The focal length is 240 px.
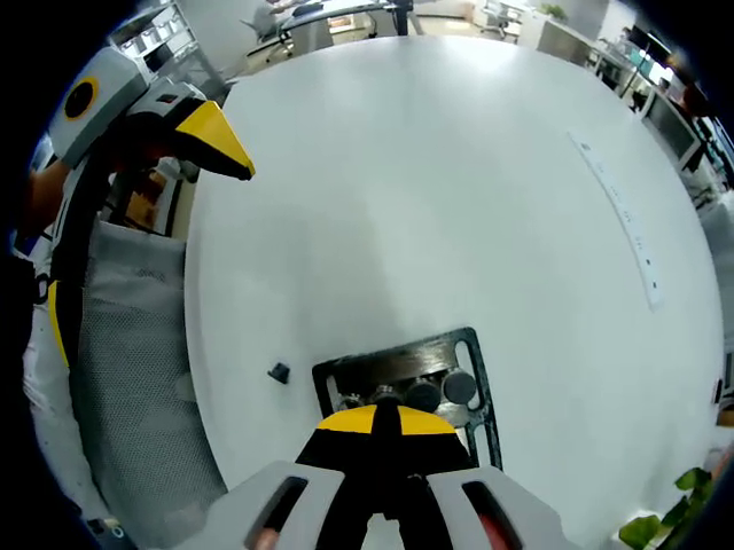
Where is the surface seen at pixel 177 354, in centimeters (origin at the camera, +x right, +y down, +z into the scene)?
(-24.5, 7.5, 21.2)

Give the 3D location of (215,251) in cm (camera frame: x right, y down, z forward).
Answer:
(-19.1, -4.8, 23.3)

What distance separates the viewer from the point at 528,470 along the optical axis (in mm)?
156

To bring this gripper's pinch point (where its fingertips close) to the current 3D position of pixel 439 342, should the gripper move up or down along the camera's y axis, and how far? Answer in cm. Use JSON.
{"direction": "up", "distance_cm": 3.0}

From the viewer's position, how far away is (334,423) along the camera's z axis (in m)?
0.085

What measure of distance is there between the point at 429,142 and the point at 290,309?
0.776ft

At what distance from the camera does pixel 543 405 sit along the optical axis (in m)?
0.171

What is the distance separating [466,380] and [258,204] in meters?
0.265

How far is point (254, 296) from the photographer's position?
0.216 metres

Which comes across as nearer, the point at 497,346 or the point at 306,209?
the point at 497,346

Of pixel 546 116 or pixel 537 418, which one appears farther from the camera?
pixel 546 116

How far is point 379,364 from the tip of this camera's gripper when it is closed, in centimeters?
3.0

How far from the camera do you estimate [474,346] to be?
185 mm

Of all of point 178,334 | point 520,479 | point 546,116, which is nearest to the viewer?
point 520,479

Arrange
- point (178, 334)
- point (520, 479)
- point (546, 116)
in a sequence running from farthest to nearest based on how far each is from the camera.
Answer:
point (546, 116)
point (178, 334)
point (520, 479)

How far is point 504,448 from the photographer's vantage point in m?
0.166

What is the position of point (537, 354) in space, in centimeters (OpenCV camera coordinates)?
(14.2, 5.6, 18.2)

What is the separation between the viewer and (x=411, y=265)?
0.209m

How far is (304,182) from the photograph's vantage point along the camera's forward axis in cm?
24.0

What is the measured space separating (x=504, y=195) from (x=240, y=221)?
29.1 cm

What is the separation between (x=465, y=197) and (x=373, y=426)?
0.718ft

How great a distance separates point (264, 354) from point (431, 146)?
282 mm

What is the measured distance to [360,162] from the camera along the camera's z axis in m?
0.240

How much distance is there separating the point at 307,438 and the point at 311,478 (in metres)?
0.159

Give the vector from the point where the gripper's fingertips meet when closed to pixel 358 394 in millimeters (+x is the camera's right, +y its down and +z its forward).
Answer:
(-18, 4, 21)

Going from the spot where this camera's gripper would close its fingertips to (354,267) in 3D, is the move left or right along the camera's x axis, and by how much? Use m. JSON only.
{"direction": "left", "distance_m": 0.026}

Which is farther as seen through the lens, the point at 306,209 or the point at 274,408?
the point at 306,209
